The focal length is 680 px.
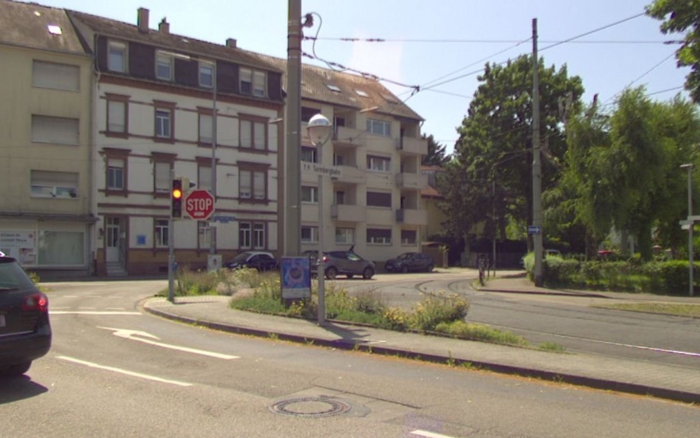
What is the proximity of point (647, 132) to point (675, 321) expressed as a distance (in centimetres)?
1470

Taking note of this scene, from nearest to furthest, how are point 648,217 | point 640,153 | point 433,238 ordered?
1. point 640,153
2. point 648,217
3. point 433,238

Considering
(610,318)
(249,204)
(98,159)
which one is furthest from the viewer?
(249,204)

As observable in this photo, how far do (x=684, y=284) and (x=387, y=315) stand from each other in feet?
55.5

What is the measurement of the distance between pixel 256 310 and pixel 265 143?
106 ft

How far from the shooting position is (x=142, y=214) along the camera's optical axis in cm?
3969

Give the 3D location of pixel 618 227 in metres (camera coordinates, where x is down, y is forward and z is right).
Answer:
(0.44, 35.97, 13.96)

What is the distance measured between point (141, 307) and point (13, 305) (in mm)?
11780

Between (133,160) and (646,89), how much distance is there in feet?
89.6

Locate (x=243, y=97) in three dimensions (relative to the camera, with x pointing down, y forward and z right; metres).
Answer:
(-7.79, 44.67, -7.05)

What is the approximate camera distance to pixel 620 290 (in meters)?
26.8

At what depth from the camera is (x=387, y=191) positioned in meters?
53.2

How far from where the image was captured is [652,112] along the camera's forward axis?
95.0 ft

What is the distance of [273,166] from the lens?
1818 inches

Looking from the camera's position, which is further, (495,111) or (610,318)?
(495,111)

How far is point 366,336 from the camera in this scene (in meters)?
10.9

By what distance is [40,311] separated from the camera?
22.9 feet

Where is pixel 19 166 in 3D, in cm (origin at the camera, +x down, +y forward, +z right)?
(-278, 3570, -1784)

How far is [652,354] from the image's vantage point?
10532mm

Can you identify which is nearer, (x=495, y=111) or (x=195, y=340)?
(x=195, y=340)

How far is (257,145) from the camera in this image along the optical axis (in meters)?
45.6

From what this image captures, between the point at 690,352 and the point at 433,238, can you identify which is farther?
the point at 433,238

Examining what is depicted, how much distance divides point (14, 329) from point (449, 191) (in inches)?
2316
